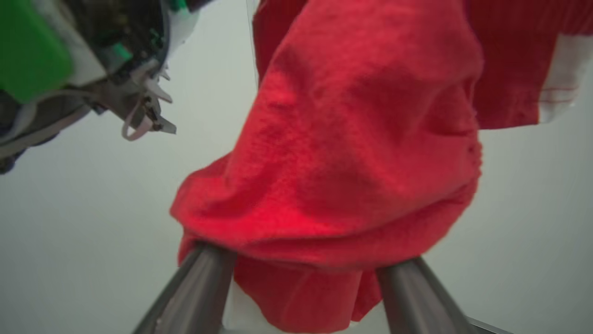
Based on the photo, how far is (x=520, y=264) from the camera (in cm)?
46.5

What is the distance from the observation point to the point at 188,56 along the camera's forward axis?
49.6 centimetres

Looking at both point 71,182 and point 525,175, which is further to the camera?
point 71,182

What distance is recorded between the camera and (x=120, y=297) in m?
0.47

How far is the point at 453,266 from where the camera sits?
550 mm

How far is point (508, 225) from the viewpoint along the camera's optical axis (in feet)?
1.52

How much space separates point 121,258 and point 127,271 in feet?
0.10

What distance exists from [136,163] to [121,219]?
12.4cm

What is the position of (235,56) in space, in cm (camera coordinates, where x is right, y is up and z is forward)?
(-15.1, 27.4, 55.9)

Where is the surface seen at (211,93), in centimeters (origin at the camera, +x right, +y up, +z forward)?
(-19.8, 17.3, 53.2)

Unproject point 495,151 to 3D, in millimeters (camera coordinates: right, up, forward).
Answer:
(405, 30, 449)

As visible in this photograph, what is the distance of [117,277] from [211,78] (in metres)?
0.49

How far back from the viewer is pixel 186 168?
0.52m

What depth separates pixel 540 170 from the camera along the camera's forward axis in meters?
0.41

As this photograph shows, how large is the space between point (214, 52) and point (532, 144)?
2.242ft

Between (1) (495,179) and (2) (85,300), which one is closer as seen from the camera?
(1) (495,179)

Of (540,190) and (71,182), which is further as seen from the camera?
(71,182)

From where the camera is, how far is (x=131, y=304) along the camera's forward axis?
1.547 ft

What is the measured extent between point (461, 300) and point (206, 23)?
2.973ft

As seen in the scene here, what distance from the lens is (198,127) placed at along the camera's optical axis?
52.7cm

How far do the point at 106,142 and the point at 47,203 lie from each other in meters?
0.20
